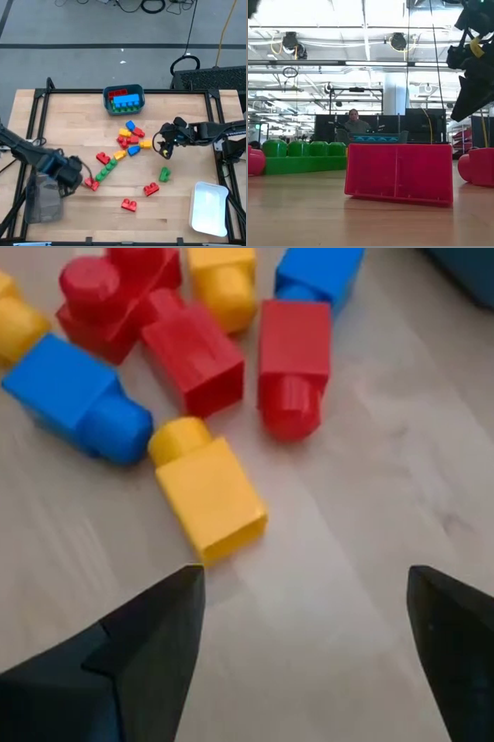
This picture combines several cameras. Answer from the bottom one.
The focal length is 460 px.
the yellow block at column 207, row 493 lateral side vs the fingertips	left
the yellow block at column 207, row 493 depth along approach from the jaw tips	2.8 inches
